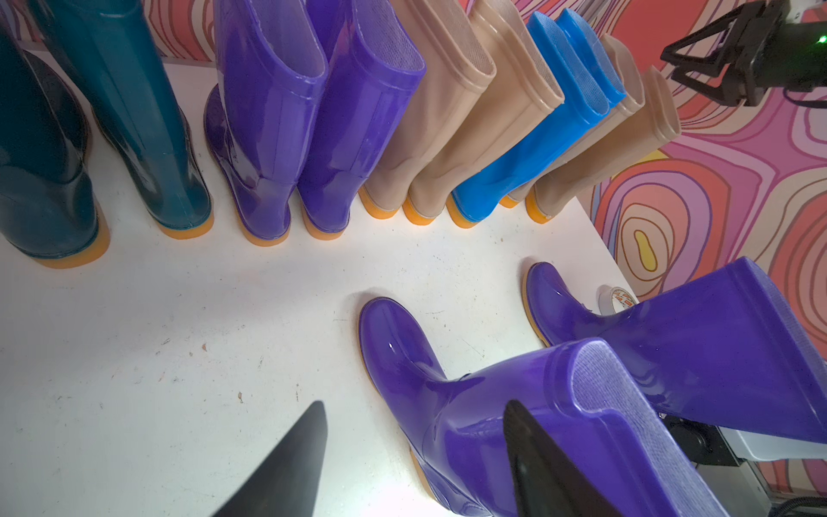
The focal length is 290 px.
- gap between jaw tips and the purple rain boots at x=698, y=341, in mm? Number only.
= 395
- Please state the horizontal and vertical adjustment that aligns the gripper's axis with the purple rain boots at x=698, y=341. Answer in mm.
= 319 right, then 140 down
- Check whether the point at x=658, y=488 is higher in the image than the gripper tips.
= no
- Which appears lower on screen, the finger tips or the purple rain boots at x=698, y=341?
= the finger tips
